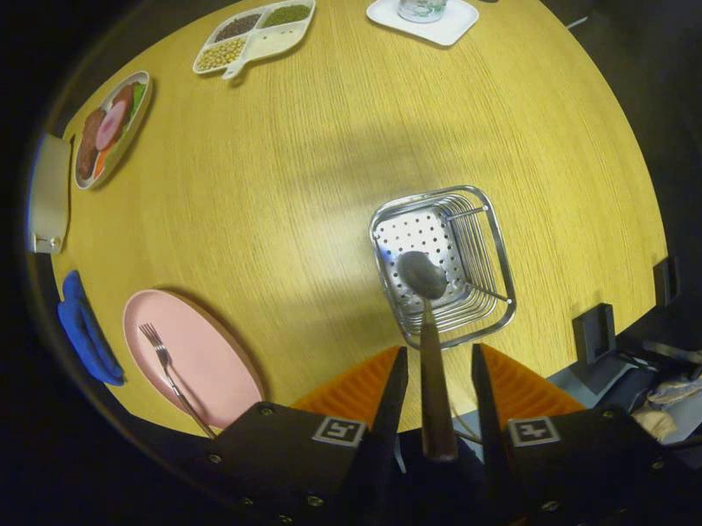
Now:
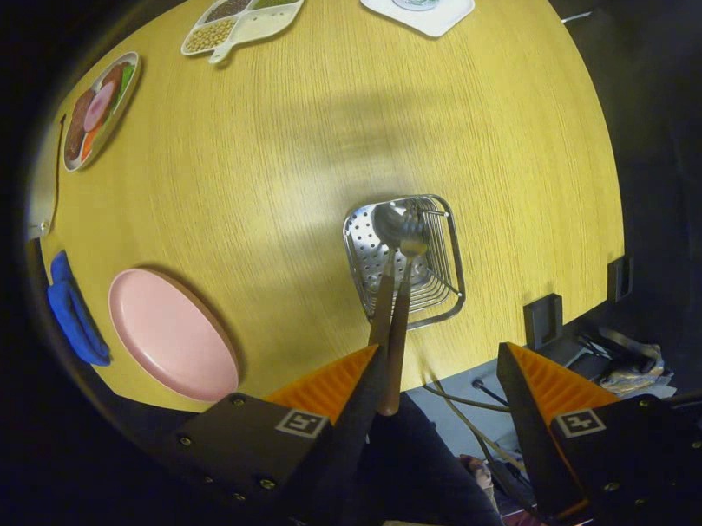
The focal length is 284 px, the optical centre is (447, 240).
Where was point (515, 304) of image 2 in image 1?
[563, 318]
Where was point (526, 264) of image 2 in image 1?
[570, 273]
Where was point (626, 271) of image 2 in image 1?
[673, 272]
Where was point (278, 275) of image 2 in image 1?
[302, 296]
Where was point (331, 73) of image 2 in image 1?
[347, 86]
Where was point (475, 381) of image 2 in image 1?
hidden
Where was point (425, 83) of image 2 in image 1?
[443, 91]
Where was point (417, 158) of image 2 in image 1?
[445, 165]
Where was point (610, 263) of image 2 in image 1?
[655, 266]
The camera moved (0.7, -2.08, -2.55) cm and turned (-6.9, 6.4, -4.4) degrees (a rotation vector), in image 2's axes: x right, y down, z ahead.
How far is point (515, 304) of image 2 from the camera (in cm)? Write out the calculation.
In image 1: (563, 318)
Lens distortion: too large to triangulate
Depth by eye ≈ 36.9 cm
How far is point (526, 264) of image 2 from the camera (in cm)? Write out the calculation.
In image 1: (570, 273)
Lens distortion: too large to triangulate
Depth by eye ≈ 36.6 cm
